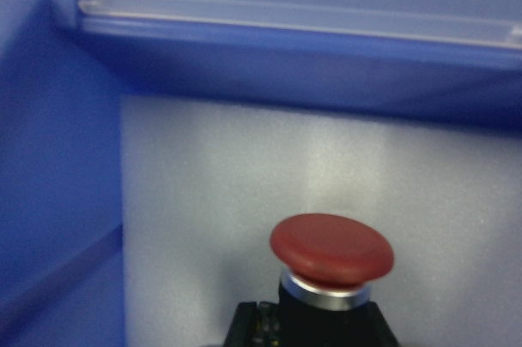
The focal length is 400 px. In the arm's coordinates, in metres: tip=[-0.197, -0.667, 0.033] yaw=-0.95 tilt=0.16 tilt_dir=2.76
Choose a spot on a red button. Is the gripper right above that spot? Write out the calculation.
Red button: at (335, 251)
Spot straight below the gripper: (305, 325)
Error right in the image ≈ 0.011 m
Error up in the image ≈ 0.040 m
Image right, in the arm's axes = (cos(yaw), sin(yaw)) = (cos(-0.95), sin(-0.95)) = (0.582, -0.813)
Image up, in the arm's axes = (-sin(yaw), cos(yaw)) = (0.813, 0.582)
Move = error right × image right + error up × image up = 0.011 × (0.582, -0.813) + 0.040 × (0.813, 0.582) = (0.039, 0.014) m
Target = tip + move = (-0.197, -0.667) + (0.039, 0.014) = (-0.158, -0.653) m
Distance to move = √(0.039² + 0.014²) = 0.041 m
Lined up (within 0.02 m)? 0.041 ≥ 0.02, so no
